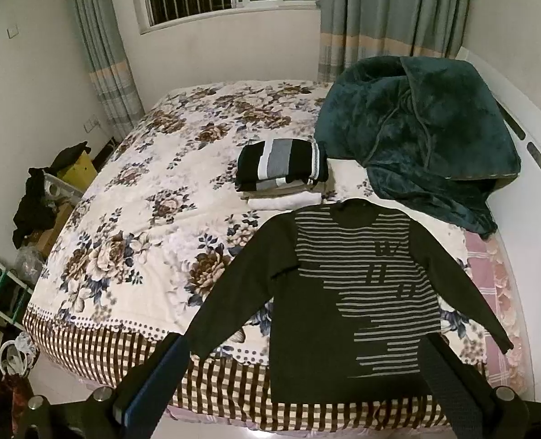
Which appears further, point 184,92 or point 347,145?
point 184,92

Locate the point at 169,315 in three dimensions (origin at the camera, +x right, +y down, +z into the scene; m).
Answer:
(-0.291, 0.262, 0.726)

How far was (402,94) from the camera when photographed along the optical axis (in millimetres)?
1028

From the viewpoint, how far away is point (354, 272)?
771 mm

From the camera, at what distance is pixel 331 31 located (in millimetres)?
1362

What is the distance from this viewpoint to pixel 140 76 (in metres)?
1.79

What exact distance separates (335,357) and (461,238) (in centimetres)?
61.6

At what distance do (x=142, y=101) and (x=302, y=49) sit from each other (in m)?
1.29

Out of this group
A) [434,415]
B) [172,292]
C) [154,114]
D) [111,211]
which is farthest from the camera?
[154,114]

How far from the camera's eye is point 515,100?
0.76 metres

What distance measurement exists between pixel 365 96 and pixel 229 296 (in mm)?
967

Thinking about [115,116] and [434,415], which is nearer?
[434,415]

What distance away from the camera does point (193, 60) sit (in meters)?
1.70

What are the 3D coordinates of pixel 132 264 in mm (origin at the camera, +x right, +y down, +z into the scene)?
(-459, 133, 841)

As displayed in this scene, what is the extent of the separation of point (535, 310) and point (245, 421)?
0.97m

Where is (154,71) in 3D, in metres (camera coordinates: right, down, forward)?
(-0.885, -1.121, 1.766)

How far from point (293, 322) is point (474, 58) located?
1.59 metres

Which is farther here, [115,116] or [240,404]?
[115,116]

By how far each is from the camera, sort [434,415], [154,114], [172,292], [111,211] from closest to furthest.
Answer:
[434,415] → [172,292] → [111,211] → [154,114]

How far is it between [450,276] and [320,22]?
5.195ft

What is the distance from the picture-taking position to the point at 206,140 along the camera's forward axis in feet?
3.97

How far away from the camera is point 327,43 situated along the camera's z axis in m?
1.44

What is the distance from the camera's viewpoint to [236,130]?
123.9 cm
